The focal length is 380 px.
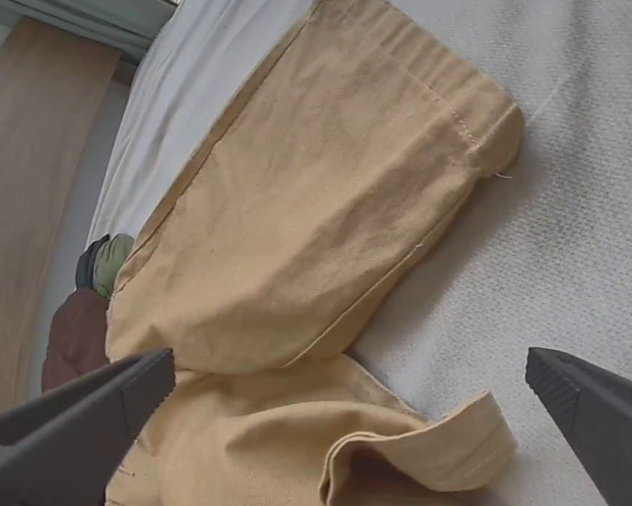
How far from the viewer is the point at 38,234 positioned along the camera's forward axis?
35.83 inches

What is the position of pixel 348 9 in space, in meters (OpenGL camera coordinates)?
(0.021, 0.166, -0.226)

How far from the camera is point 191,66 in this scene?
1.777ft

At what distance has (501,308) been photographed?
127 mm

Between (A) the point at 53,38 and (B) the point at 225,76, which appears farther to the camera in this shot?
(A) the point at 53,38

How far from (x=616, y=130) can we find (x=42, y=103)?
1360 millimetres

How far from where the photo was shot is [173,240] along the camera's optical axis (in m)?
0.391

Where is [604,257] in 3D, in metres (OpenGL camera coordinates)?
(0.089, -0.005, -0.101)

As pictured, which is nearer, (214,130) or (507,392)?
(507,392)

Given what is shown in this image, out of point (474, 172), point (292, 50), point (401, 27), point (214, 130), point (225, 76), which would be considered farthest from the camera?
point (225, 76)

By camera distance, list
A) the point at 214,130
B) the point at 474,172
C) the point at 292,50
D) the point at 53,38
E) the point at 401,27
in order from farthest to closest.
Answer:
1. the point at 53,38
2. the point at 214,130
3. the point at 292,50
4. the point at 401,27
5. the point at 474,172

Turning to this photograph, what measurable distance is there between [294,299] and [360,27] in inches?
6.79

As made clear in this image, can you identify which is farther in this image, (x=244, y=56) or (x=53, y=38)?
(x=53, y=38)

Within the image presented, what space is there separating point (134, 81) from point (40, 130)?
1.191 ft

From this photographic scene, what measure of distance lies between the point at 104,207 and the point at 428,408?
0.865 metres

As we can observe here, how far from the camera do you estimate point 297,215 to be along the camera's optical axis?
0.711 ft

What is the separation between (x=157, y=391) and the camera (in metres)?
0.096

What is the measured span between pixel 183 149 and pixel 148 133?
26.9 centimetres

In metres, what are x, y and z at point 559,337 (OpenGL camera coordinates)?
(0.077, -0.030, -0.109)

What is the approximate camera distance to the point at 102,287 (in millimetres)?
526

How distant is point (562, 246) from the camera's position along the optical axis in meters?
0.112

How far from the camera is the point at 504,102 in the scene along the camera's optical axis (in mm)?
110

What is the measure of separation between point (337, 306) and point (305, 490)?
7.1cm
